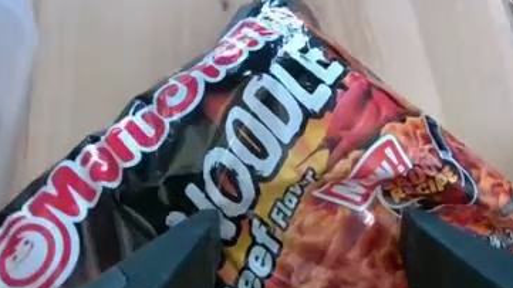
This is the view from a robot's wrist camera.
**Relative to my fingertips, how far to the side is the dark packet at [274, 170]?**
The off-center distance of the dark packet at [274, 170] from the gripper centerline is 0.8 cm to the left.

**i need the depth for the dark packet at [274, 170]**
In camera coordinates, the dark packet at [274, 170] has a depth of 11.0 cm.

**need the TCP aimed at the dark packet at [274, 170], camera frame up or down?**
In the wrist camera image, pointing straight at the dark packet at [274, 170] requires the gripper to move up.

